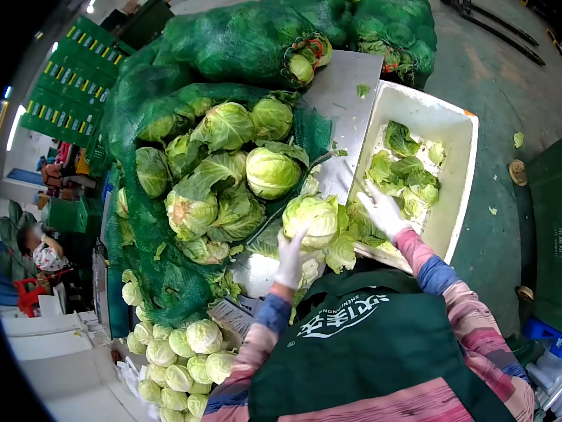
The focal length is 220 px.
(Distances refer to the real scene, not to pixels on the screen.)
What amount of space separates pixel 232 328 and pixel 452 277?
64.3 cm

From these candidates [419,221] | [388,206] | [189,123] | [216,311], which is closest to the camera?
[388,206]

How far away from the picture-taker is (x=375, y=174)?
3.061ft

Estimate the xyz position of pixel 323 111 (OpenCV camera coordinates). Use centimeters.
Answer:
(13.4, -33.0, 65.1)

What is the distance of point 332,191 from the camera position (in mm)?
598

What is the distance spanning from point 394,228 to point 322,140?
34.3cm

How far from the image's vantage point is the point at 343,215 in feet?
1.76

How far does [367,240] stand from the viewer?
2.932 feet

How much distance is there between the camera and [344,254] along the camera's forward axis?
1.962 ft

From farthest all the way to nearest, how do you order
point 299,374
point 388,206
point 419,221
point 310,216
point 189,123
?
point 419,221 > point 189,123 > point 310,216 > point 388,206 > point 299,374

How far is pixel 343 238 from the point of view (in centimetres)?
59.7

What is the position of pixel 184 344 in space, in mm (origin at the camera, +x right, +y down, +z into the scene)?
(-363, 467, 607)

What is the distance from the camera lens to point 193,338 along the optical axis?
1.891 ft

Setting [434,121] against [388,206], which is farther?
[434,121]

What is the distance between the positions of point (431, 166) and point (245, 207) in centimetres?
91.1

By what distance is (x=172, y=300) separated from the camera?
2.492 feet

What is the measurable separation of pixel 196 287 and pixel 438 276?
709 millimetres

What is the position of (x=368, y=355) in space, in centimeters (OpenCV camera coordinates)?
(8.4, 14.9, 17.1)

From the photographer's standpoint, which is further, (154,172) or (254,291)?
(254,291)

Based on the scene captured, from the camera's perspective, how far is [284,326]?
1.291 feet

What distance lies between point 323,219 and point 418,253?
0.727 feet

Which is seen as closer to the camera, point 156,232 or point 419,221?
point 156,232

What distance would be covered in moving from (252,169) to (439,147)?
91.2 cm
